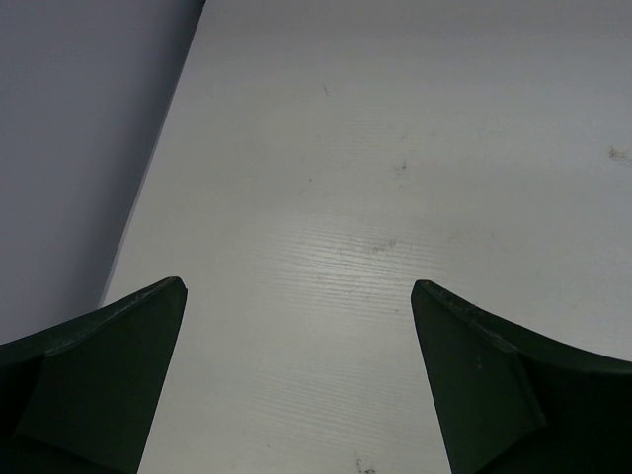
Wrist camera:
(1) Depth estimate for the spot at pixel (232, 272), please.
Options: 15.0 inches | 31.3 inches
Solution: 15.0 inches
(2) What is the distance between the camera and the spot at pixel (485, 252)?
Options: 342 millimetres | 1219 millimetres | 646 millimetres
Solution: 342 millimetres
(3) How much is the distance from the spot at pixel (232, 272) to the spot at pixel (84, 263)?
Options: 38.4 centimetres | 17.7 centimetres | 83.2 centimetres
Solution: 17.7 centimetres
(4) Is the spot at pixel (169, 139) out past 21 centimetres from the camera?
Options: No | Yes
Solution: Yes
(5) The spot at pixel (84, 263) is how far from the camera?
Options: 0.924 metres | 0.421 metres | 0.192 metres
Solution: 0.421 metres
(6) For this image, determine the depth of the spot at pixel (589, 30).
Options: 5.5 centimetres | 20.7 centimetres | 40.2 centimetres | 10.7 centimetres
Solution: 40.2 centimetres
